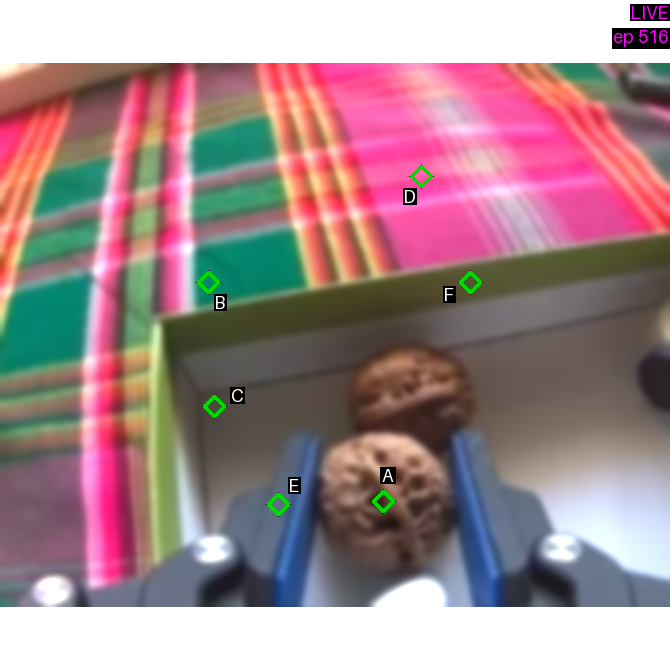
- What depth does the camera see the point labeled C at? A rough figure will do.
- ~0.14 m.
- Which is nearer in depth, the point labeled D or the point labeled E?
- The point labeled E.
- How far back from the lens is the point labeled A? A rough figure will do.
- ~0.10 m.
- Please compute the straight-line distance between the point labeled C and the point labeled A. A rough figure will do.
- ~0.06 m.
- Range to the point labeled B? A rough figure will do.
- ~0.17 m.
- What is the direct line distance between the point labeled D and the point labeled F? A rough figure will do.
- ~0.08 m.
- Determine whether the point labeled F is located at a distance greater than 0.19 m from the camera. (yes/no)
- No.
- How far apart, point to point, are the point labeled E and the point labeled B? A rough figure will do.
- ~0.10 m.
